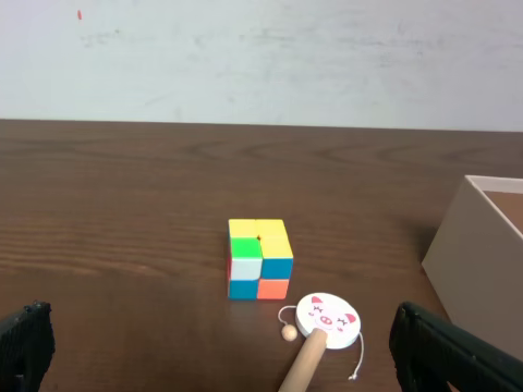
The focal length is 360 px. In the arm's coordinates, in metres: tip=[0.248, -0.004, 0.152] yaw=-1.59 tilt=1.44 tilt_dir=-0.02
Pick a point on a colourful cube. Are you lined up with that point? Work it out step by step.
Colourful cube: at (259, 258)
Where the gripper would land, going straight down: below the picture
Gap right in the picture ~ 0.037 m
Gap up in the picture ~ 0.145 m
Picture right, in the arm's axes = (cos(yaw), sin(yaw)) = (cos(-1.59), sin(-1.59)) = (-0.019, -1.000)
Picture up, in the arm's axes = (-sin(yaw), cos(yaw)) = (1.000, -0.019)
Move = gap right * picture right + gap up * picture up = 0.037 * (-0.019, -1.000) + 0.145 * (1.000, -0.019) = (0.144, -0.040) m
Target = tip + move = (0.248, -0.004) + (0.144, -0.040) = (0.392, -0.044) m
Distance to move = sqrt(0.144**2 + (-0.040)**2) = 0.149 m
Lined up (within 0.02 m)? 0.149 >= 0.02, so no
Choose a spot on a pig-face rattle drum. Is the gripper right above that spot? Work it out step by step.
Pig-face rattle drum: at (327, 316)
Where the gripper would land, going straight down: below the picture
Gap right in the picture ~ 0.093 m
Gap up in the picture ~ 0.121 m
Picture right, in the arm's axes = (cos(yaw), sin(yaw)) = (cos(-1.59), sin(-1.59)) = (-0.019, -1.000)
Picture up, in the arm's axes = (-sin(yaw), cos(yaw)) = (1.000, -0.019)
Move = gap right * picture right + gap up * picture up = 0.093 * (-0.019, -1.000) + 0.121 * (1.000, -0.019) = (0.119, -0.095) m
Target = tip + move = (0.248, -0.004) + (0.119, -0.095) = (0.367, -0.099) m
Distance to move = sqrt(0.119**2 + (-0.095)**2) = 0.152 m
Lined up (within 0.02 m)? 0.152 >= 0.02, so no
